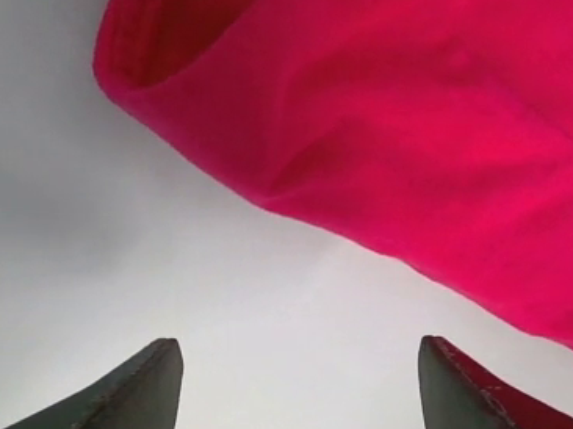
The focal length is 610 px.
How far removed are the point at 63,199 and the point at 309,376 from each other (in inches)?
4.16

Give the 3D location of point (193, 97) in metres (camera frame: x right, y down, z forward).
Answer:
(-0.020, -0.025, 0.134)

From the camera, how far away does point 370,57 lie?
0.516 ft

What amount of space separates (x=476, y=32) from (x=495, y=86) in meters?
0.017

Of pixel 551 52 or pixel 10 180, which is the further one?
pixel 551 52

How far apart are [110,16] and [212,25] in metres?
0.023

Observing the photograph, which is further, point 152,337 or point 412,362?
point 412,362

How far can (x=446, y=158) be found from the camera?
0.177 meters

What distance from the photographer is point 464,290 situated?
20.1cm

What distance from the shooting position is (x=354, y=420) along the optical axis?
23.2 centimetres

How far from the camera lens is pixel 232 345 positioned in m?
0.194

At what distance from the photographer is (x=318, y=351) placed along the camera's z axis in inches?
8.23

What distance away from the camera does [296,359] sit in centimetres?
20.7

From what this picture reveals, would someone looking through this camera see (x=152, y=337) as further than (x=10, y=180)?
Yes

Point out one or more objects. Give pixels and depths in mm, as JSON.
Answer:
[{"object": "pink shirt", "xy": [503, 104], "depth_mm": 180}]

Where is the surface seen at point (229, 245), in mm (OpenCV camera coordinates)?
(-17, 9, 179)

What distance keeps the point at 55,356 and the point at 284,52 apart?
0.105m

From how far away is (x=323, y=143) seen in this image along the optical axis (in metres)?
0.159
